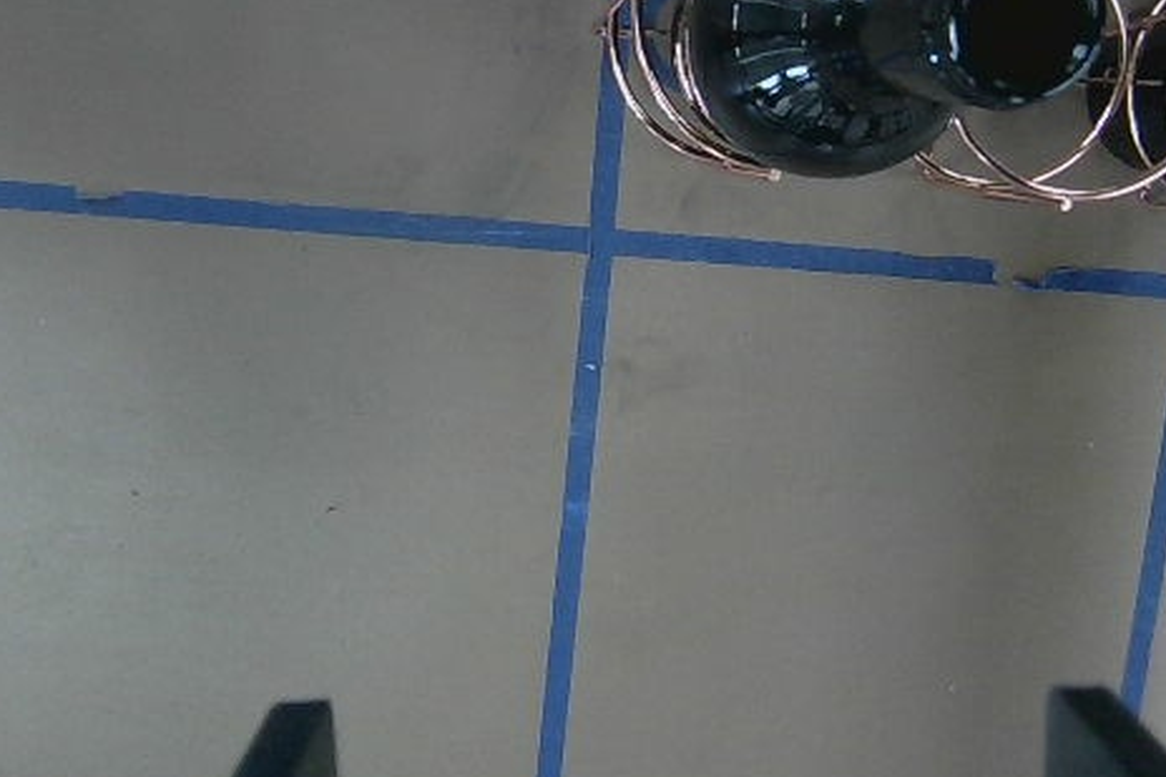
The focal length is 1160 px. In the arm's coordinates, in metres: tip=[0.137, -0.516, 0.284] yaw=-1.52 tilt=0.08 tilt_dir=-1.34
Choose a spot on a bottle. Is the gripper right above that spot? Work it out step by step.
Bottle: pixel (845, 21)
Where the gripper would land: (570, 388)
Gap right in the image ≈ 0.049 m
Gap up in the image ≈ 0.108 m
Image right, in the arm's axes = (cos(yaw), sin(yaw)) = (cos(-1.52), sin(-1.52)) = (0.051, -0.999)
Image up, in the arm's axes = (-sin(yaw), cos(yaw)) = (0.999, 0.051)
Move = gap right × image right + gap up × image up = 0.049 × (0.051, -0.999) + 0.108 × (0.999, 0.051) = (0.110, -0.043) m
Target = tip + move = (0.137, -0.516) + (0.110, -0.043) = (0.247, -0.559) m
Distance to move = √(0.110² + (-0.043)²) = 0.118 m
Lined up (within 0.02 m)? 0.118 ≥ 0.02, so no
